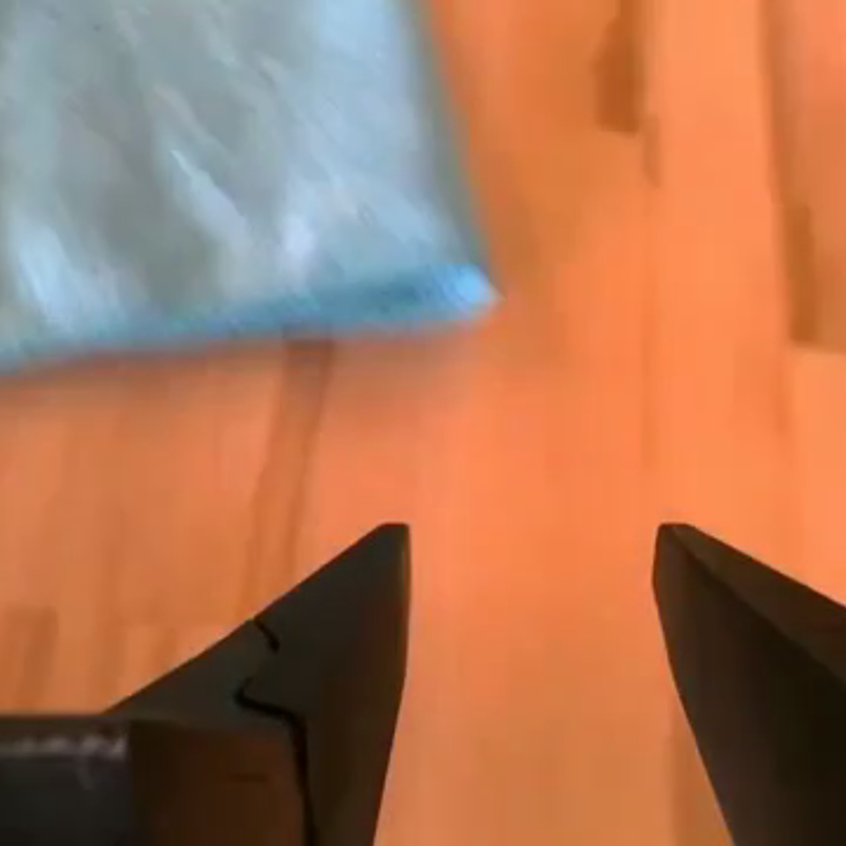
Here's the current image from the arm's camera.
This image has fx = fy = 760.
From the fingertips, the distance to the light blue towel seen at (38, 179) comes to 141 millimetres.
